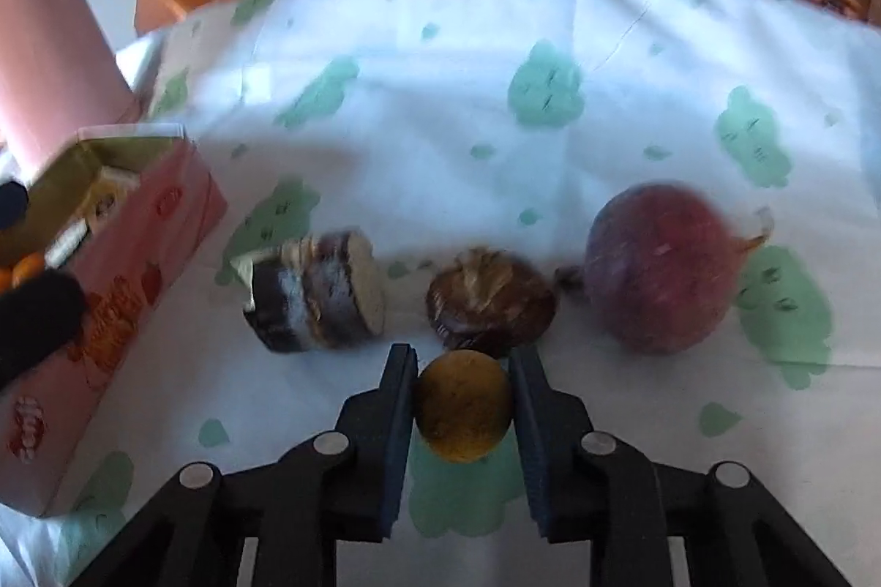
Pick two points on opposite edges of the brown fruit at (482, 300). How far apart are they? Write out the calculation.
Physical span ≈ 4.1 cm
Endpoints: (427, 290), (555, 315)
Apparent span = √((555 - 427)² + (315 - 290)²) = 130 px
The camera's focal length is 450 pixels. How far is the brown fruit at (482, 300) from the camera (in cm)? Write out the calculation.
Distance from the camera = focal length × physical span / apparent span = 450 × 4.1 / 130 = 14.2 cm
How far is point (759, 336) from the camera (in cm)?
12.9
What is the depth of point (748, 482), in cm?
6.0
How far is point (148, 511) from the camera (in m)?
0.05
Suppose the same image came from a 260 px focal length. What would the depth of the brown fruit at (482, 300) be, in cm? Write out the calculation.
Distance from the camera = focal length × physical span / apparent span = 260 × 4.1 / 130 = 8.2 cm
